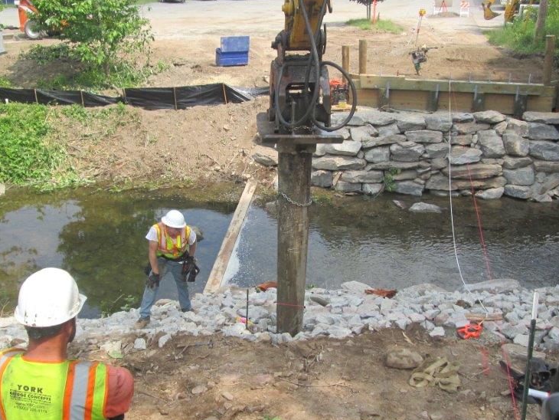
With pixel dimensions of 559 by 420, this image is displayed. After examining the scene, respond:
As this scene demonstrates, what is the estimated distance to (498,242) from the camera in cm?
1117

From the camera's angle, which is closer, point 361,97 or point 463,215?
point 463,215

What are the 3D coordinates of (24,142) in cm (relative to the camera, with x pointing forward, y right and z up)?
(1452, -625, 166)

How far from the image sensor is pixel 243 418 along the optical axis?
510 centimetres

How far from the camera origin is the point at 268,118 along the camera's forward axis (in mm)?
6033

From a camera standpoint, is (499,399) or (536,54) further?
(536,54)

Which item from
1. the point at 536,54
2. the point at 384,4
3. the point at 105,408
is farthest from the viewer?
the point at 384,4

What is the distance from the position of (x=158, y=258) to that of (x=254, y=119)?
8556 millimetres

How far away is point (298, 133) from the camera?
5762mm

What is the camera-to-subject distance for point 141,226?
38.9 ft

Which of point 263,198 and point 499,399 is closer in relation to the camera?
point 499,399

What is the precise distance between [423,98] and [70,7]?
10.1 metres

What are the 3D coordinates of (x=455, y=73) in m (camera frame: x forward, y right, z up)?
(16.16, 4.71, 3.65)

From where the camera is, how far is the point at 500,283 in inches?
353

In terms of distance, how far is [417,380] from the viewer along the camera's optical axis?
18.5 ft

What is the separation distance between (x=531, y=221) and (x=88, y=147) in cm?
1040

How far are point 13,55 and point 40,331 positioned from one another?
68.2 ft

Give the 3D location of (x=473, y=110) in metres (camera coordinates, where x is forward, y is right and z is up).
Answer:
(14.05, 4.53, 2.31)

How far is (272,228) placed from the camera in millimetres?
11558

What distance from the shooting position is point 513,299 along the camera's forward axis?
784cm

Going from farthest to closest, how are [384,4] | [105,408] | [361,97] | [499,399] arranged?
[384,4] > [361,97] > [499,399] > [105,408]

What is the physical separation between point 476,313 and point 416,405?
240 cm

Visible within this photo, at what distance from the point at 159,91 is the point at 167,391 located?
11.6 meters
